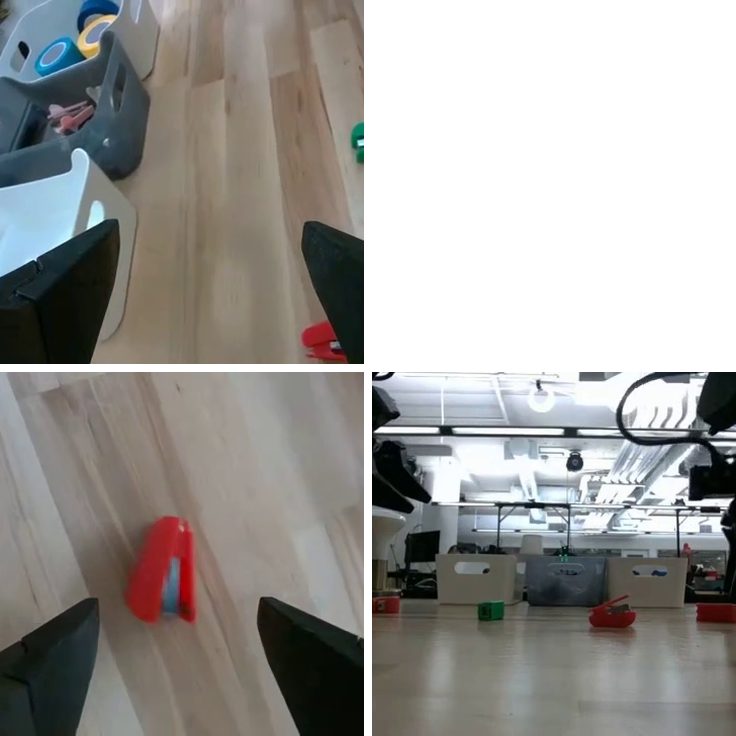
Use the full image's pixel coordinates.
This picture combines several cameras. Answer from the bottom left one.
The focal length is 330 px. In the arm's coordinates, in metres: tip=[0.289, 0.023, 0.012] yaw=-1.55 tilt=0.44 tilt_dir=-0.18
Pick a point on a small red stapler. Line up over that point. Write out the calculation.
Small red stapler: at (163, 582)
Spot straight below the gripper: (178, 607)
Offset right in the picture ≈ -0.007 m
Offset up in the picture ≈ 0.009 m
Picture right, in the arm's axes = (cos(yaw), sin(yaw)) = (cos(-1.55), sin(-1.55)) = (0.021, -1.000)
Picture up, in the arm's axes = (-sin(yaw), cos(yaw)) = (1.000, 0.021)
Move = offset right × picture right + offset up × picture up = -0.007 × (0.021, -1.000) + 0.009 × (1.000, 0.021) = (0.009, 0.007) m
Goal = tip + move = (0.289, 0.023) + (0.009, 0.007) = (0.298, 0.030) m
Distance to move = √(0.009² + 0.007²) = 0.011 m
Already lined up (within 0.02 m)? 0.011 < 0.02, so yes
